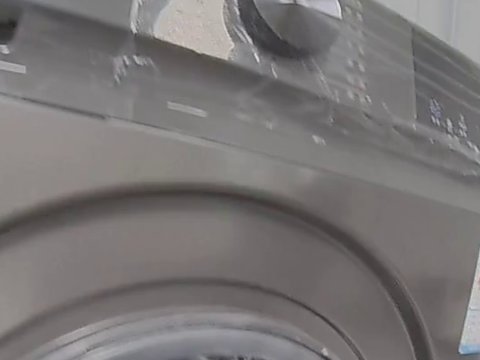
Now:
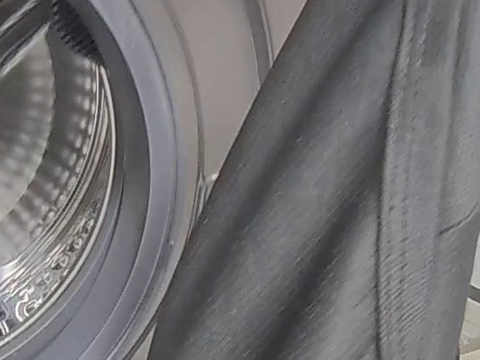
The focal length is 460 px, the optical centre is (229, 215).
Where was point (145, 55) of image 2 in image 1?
out of view
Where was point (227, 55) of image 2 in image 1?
out of view
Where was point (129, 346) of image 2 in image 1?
out of view
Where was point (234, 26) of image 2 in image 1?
[403, 351]
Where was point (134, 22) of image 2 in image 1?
out of view
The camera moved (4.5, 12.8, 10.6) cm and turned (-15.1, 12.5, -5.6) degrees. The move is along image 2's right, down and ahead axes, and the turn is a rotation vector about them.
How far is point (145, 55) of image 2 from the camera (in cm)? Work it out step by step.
Same point in image 1: out of view, so can't triangulate
Depth ~ 22.1 cm
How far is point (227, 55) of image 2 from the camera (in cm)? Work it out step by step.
Same point in image 1: out of view, so can't triangulate
Depth ~ 25.8 cm
